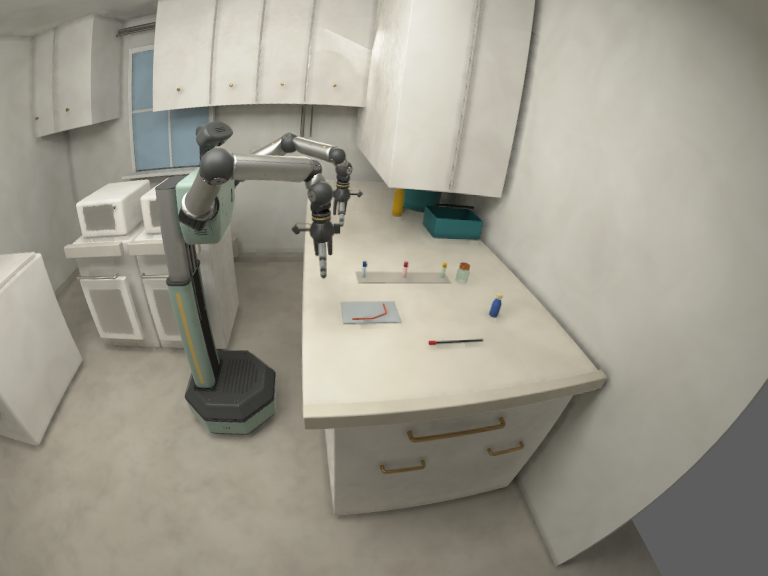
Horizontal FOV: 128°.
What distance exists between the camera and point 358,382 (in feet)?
3.315

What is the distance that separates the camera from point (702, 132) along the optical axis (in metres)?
0.646

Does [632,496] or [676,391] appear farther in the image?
[632,496]

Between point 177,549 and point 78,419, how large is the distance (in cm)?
114.0

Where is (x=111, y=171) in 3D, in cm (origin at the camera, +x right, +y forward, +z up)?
(-279.9, 262.1, 119.7)

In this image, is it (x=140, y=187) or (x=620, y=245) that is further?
(x=140, y=187)

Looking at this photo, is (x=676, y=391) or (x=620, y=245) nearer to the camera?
(x=676, y=391)

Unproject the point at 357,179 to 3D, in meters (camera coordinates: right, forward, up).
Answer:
(-0.260, 3.266, 1.066)

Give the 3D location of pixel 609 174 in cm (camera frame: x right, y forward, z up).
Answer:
(86.9, 108.1, 43.7)

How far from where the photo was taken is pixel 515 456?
1.392 meters

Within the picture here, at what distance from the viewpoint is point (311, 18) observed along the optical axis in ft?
6.520

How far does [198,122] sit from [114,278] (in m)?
1.718

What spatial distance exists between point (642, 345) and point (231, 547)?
74.66 inches

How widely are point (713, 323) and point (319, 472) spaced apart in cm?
182.1

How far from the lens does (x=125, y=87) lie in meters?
2.239

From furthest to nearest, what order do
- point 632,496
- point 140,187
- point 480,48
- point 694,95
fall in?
point 140,187 > point 480,48 > point 632,496 > point 694,95

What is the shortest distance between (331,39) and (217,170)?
2086mm

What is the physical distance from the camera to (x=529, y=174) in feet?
5.276

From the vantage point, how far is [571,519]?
1.161 meters

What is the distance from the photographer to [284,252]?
3.528m

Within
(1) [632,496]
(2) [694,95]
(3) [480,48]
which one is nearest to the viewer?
(2) [694,95]

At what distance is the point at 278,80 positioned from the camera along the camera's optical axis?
2.216 m

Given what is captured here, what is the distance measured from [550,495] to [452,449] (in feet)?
2.267
